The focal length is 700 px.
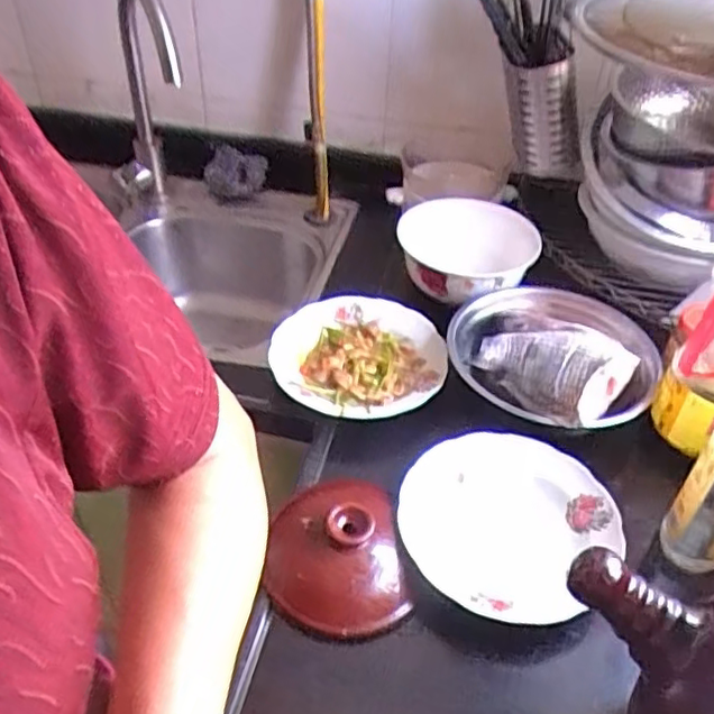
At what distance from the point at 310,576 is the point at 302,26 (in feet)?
2.858

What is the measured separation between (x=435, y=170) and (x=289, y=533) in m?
0.659

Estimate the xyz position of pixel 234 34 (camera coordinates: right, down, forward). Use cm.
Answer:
(-20.8, -54.7, 118.6)

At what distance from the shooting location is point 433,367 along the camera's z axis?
2.657ft

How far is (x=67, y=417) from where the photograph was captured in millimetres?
269

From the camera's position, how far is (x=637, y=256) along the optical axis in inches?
34.26

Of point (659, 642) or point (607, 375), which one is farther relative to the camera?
point (607, 375)

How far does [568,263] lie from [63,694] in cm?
87.8

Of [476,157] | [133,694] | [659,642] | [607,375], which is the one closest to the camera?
[133,694]

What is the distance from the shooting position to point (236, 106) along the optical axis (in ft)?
3.990

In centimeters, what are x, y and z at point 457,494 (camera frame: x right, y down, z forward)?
(10.0, 13.7, 69.5)

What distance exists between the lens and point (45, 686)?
8.09 inches

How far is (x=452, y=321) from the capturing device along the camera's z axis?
32.41 inches

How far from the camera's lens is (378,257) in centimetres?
113.7

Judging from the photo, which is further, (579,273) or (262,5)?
(262,5)

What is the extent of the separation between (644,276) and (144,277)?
2.409ft

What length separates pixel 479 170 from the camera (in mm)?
1127

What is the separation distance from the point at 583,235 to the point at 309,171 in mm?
484

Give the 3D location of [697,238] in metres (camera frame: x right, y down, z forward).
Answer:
(0.385, -0.134, 0.791)

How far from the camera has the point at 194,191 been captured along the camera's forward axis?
1.214 metres

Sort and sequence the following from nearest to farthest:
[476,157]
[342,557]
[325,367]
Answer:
[342,557], [325,367], [476,157]

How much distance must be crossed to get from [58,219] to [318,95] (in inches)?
38.05

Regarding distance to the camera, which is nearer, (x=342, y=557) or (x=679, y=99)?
(x=342, y=557)
